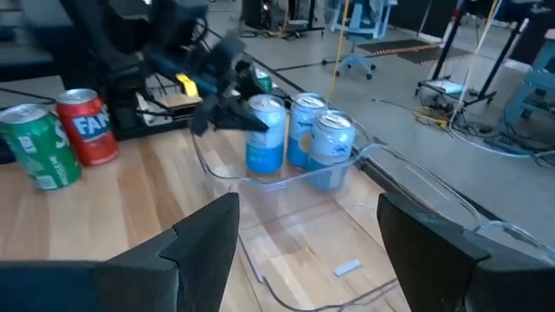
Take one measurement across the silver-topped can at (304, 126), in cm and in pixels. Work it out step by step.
True size ≈ 13.3 cm
Endpoints: (295, 166), (312, 92)
Apparent size = √((312 − 295)² + (166 − 92)²) = 76 px
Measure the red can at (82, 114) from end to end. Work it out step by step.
True size ≈ 12.8 cm
Endpoints: (71, 89), (105, 162)
Apparent size = √((105 − 71)² + (162 − 89)²) = 81 px
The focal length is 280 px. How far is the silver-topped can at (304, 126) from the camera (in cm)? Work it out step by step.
Distance = focal length × true size ÷ apparent size = 280 × 13.3 ÷ 76 = 49.0 cm
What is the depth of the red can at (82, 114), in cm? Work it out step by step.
Distance = focal length × true size ÷ apparent size = 280 × 12.8 ÷ 81 = 44.2 cm
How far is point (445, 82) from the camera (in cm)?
313.9
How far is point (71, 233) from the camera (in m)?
0.378
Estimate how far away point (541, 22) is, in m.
2.471
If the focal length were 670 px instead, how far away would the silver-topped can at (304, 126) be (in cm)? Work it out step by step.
Distance = focal length × true size ÷ apparent size = 670 × 13.3 ÷ 76 = 117.2 cm
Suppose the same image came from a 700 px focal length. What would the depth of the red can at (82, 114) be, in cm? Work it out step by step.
Distance = focal length × true size ÷ apparent size = 700 × 12.8 ÷ 81 = 110.6 cm
